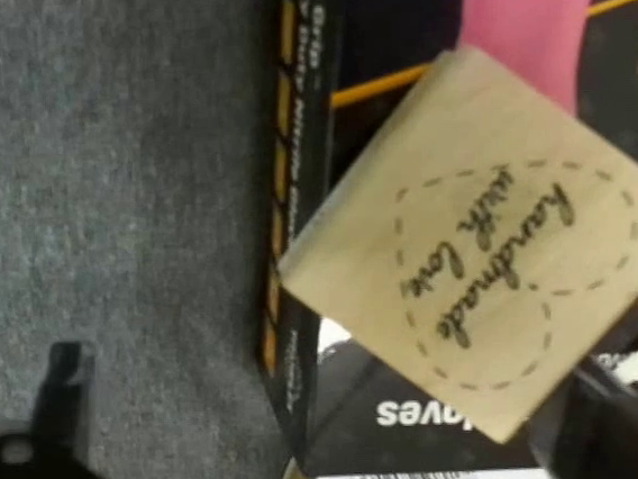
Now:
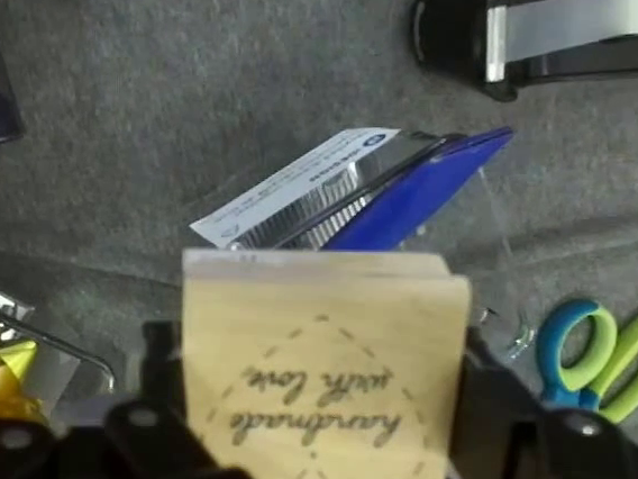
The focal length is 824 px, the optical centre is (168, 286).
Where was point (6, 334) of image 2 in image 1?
out of view
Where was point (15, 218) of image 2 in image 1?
out of view
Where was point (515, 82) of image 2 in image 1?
out of view
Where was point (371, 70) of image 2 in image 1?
out of view
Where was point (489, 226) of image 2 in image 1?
out of view
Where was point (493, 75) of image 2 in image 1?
out of view
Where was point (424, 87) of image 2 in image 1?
out of view
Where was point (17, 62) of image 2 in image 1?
out of view
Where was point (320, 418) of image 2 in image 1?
out of view
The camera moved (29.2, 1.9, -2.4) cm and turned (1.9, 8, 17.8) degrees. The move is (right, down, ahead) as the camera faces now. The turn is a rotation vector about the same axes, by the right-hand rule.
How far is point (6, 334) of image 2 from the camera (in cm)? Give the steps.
Same point in image 1: out of view, so can't triangulate
Estimated depth ≈ 27.7 cm
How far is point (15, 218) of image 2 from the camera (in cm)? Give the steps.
Same point in image 1: out of view, so can't triangulate
Estimated depth ≈ 34.0 cm
